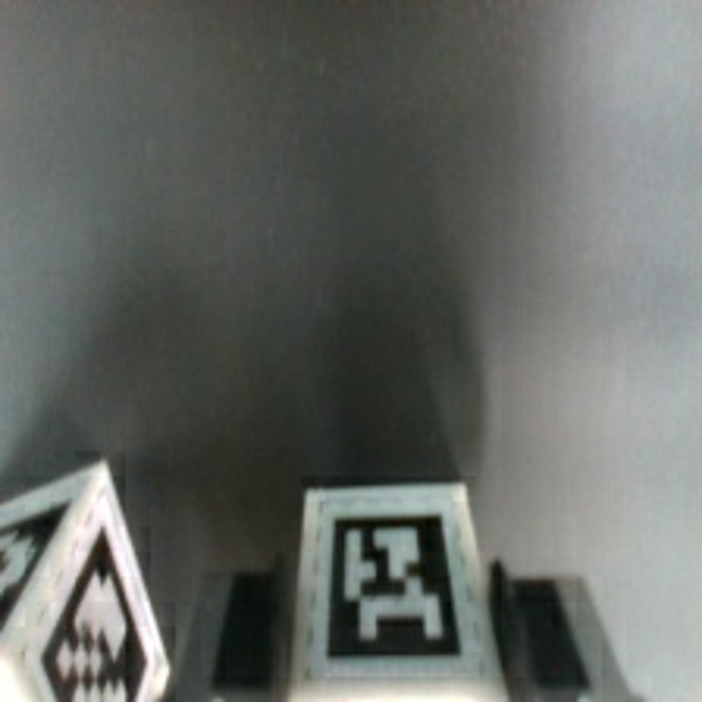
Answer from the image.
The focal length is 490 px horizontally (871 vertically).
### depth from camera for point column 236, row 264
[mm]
86 millimeters.

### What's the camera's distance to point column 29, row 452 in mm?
95 millimeters.

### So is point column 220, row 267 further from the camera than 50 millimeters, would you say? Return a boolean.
True

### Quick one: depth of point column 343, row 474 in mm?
95 millimeters.

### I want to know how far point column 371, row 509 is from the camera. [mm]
86 millimeters.

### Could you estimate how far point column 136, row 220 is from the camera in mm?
85 millimeters.

